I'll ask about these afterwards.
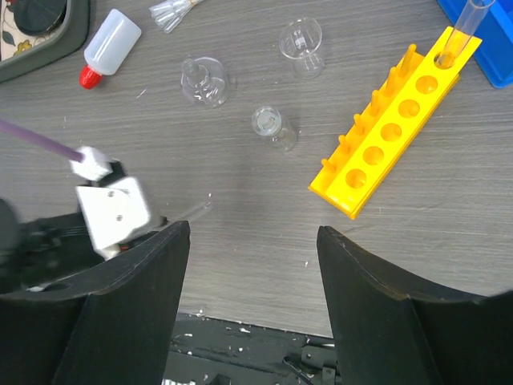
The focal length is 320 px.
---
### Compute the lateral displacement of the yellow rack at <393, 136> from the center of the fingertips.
right 15.3 centimeters

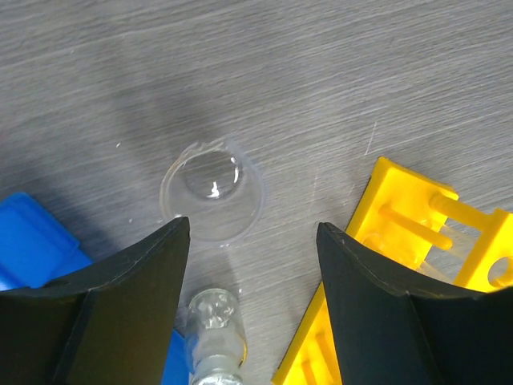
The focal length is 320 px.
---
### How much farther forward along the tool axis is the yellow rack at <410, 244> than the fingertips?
5.5 centimeters

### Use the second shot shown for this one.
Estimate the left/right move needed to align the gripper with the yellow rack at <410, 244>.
right 13.3 centimeters

